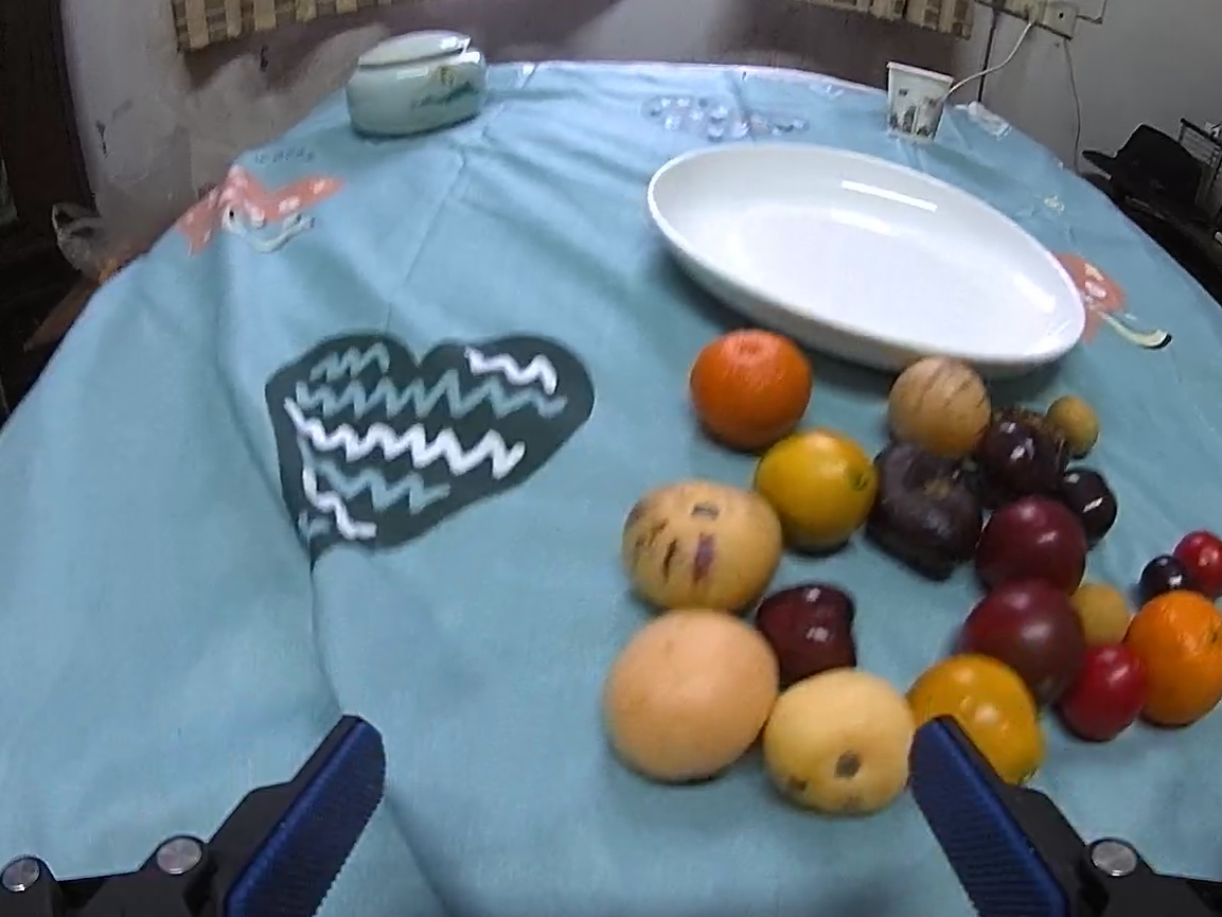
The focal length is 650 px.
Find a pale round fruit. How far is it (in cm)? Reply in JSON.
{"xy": [694, 686], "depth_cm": 15.1}
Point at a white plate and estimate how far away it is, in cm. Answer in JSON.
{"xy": [859, 256], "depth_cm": 34.8}
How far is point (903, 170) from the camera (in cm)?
38.8
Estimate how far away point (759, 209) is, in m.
0.37
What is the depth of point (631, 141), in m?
0.47
